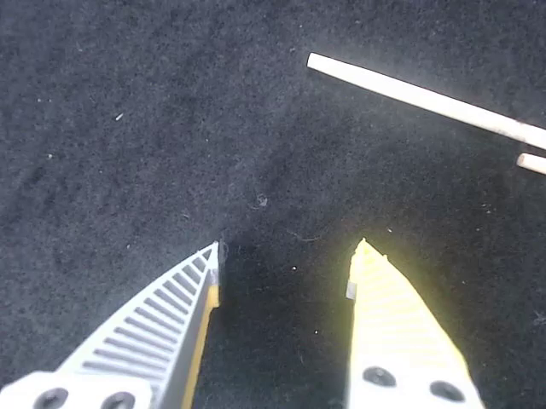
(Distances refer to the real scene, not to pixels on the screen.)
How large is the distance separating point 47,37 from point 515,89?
135 mm

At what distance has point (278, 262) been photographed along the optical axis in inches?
4.36

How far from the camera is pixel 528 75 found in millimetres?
112

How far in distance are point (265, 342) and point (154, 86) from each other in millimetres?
80

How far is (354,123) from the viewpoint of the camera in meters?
0.111

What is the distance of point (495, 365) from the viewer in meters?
0.113

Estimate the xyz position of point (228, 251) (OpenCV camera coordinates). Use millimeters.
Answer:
(-13, 14, 110)

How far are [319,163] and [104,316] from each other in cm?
7.5

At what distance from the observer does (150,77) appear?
0.109 m

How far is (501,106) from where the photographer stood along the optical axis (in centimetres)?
11.2

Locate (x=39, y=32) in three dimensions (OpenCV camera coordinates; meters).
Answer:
(-0.066, -0.048, 0.109)

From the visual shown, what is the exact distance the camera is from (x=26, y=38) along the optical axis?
0.109m

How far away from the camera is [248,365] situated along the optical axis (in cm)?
11.1

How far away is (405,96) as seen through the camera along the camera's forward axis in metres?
0.112

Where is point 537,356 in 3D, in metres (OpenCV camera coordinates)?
(0.078, 0.045, 0.113)

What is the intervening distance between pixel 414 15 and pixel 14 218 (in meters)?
0.128

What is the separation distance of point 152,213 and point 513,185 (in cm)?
10.4

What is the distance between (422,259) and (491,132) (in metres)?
0.042
